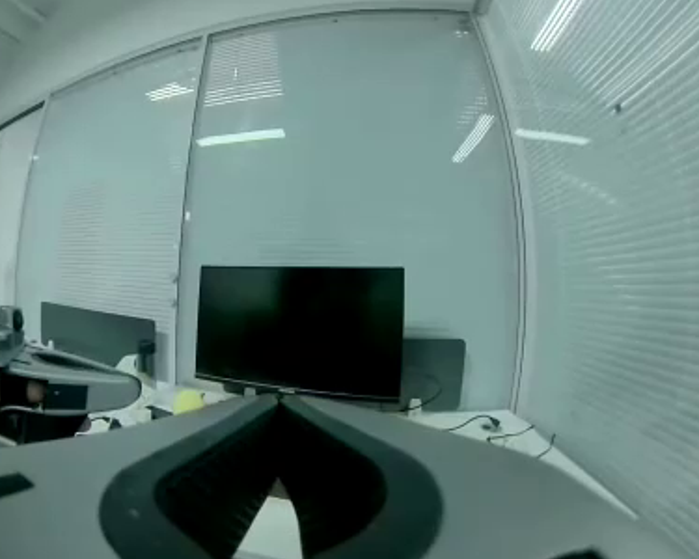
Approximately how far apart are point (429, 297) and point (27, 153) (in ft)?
8.079

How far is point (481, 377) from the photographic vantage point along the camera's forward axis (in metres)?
0.944

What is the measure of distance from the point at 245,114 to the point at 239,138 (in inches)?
4.40

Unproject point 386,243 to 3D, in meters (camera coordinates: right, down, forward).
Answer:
(0.126, -0.120, 0.951)

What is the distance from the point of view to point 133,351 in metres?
0.878

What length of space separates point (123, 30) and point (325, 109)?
145.9cm

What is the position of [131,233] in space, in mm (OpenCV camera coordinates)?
(-899, -188, 933)

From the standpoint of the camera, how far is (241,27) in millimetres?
944

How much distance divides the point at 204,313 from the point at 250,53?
1124 millimetres

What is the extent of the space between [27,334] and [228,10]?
210.4 cm

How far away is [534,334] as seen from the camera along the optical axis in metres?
0.891

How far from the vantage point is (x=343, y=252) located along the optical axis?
948mm

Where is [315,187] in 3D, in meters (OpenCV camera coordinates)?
(-0.109, -0.323, 0.951)

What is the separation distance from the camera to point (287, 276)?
0.782 m

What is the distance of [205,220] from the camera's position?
946mm

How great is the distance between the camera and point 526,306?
0.928 metres

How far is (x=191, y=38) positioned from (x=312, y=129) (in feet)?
2.786

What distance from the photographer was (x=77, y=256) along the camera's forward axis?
0.929 meters
